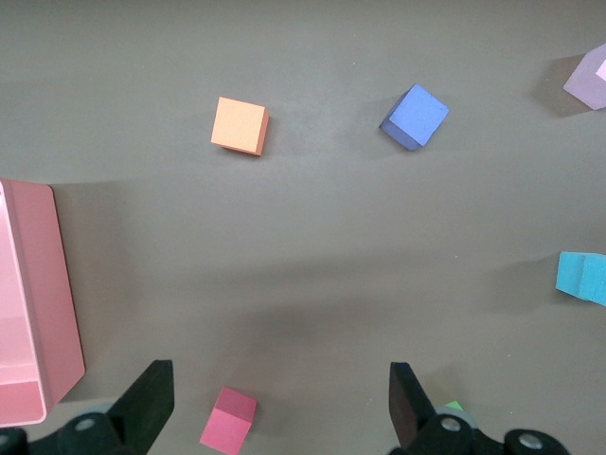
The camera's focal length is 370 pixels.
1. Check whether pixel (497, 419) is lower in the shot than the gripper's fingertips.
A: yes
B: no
A
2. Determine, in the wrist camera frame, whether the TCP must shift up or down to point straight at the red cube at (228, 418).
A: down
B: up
A
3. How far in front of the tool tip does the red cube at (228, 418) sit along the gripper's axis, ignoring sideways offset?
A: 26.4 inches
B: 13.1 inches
B
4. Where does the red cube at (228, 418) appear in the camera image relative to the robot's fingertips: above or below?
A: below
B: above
A
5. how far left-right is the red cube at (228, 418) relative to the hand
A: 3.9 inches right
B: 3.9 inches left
B
